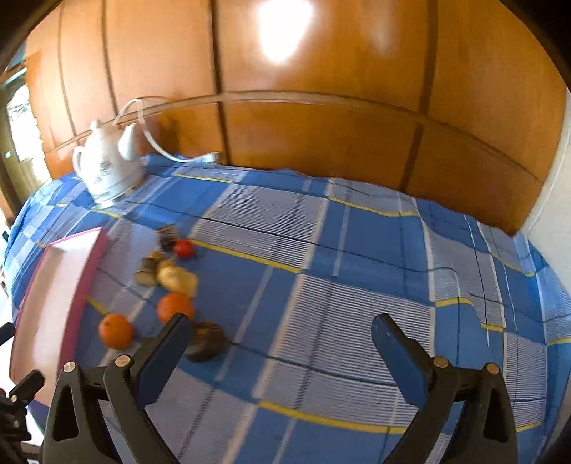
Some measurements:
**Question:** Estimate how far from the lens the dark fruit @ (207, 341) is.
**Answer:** ~17.8 cm

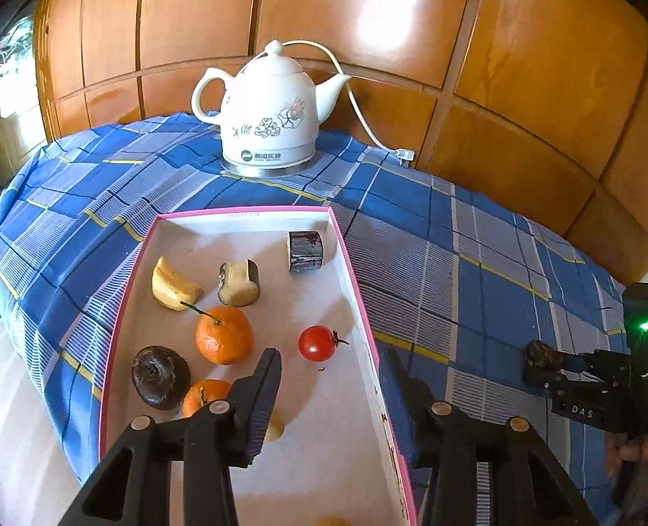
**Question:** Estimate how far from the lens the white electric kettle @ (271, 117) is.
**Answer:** ~31.2 cm

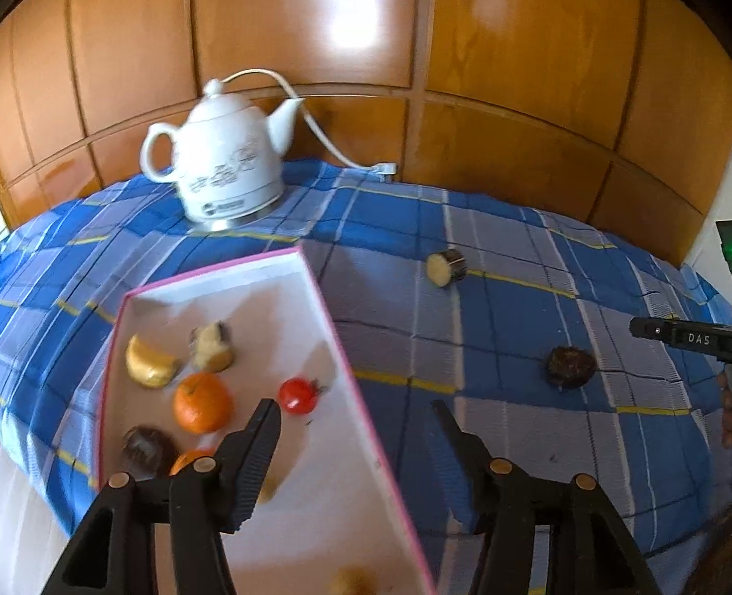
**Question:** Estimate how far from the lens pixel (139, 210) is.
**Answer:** ~38.5 cm

